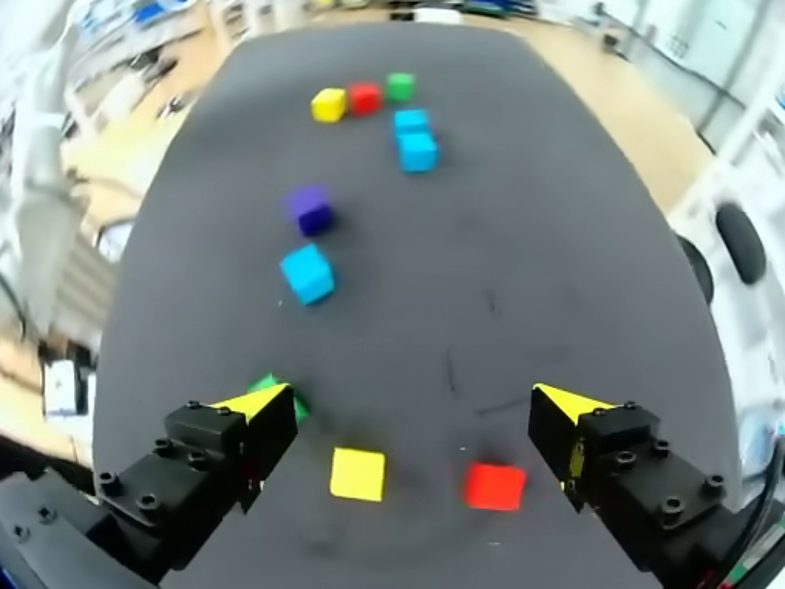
To bring the purple cube at (309, 204) to the red cube at (495, 487), should the robot move it toward the left or the right side of the image?
right
Imagine someone sliding the red cube at (495, 487) over to the yellow cube at (357, 470). Right or left, in the image?
left
Horizontally in the image, is the blue cube at (306, 269) on the left or the right of the red cube at (495, 487)?
left
The yellow cube at (357, 470) is the target. Does the purple cube at (309, 204) need to go farther from the camera or closer to it to reach it? Answer with one word.
closer
The purple cube at (309, 204) doesn't move. Which direction in the frame, up or down, does the red cube at (495, 487) have to travel to reach it?
up
With the purple cube at (309, 204) as the fixed target, is the yellow cube at (357, 470) moved down or up in the image?
up
